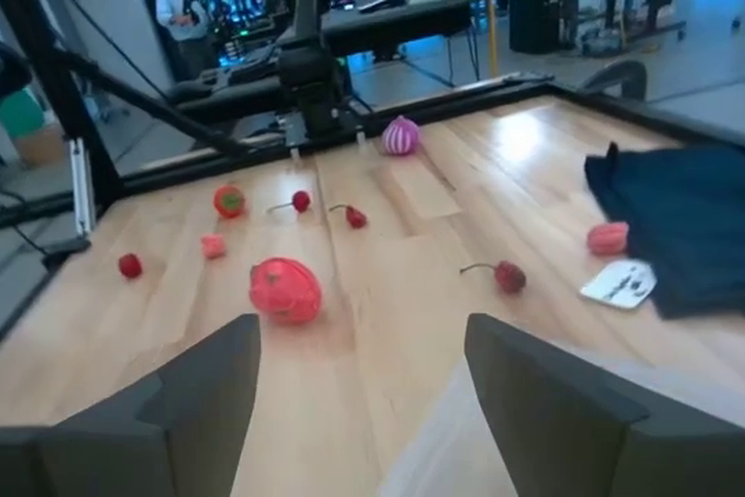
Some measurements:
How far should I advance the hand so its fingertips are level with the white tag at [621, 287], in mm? 182 mm
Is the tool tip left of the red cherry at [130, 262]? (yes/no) no
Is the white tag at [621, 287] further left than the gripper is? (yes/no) no
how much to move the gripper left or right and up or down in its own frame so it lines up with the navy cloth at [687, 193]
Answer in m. right: 0.288 m; down: 0.029 m
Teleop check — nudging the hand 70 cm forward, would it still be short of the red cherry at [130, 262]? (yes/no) no
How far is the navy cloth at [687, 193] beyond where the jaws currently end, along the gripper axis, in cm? 26.6 cm
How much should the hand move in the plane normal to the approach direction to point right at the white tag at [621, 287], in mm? right: 192 mm; down: 75 mm
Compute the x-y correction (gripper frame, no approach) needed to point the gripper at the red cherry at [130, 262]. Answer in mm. left: 223 mm; down: 125 mm
